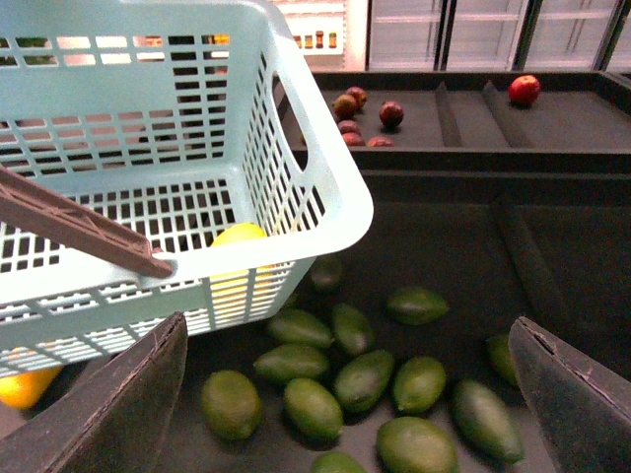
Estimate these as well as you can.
Taking its longest dimension, the green fruit seen at (313, 406) measures about 0.073 metres.
For the green fruit seen at (313, 406), the width is 0.049 metres.
